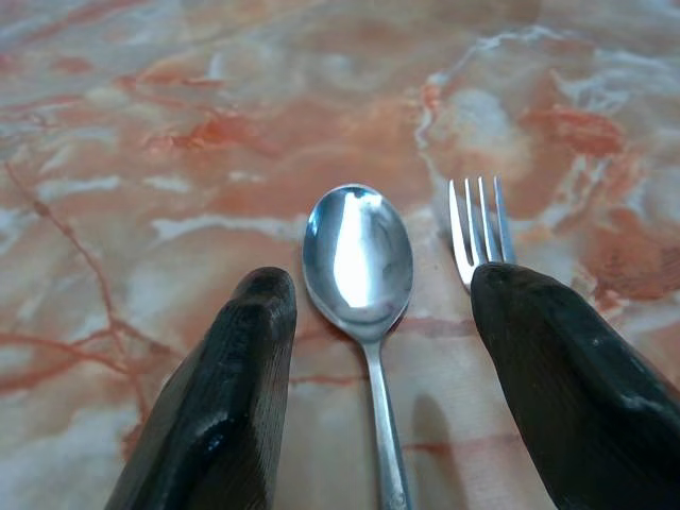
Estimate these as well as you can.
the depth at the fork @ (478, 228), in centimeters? About 18.4 centimeters from the camera.
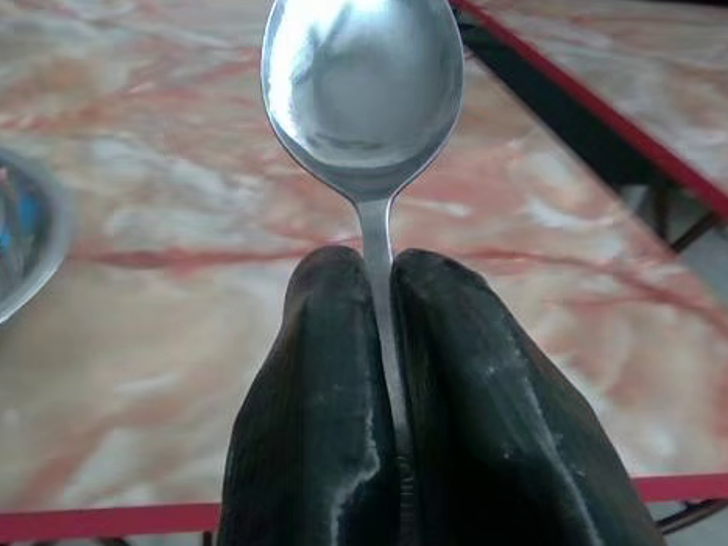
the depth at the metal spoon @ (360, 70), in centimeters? About 12.5 centimeters from the camera.
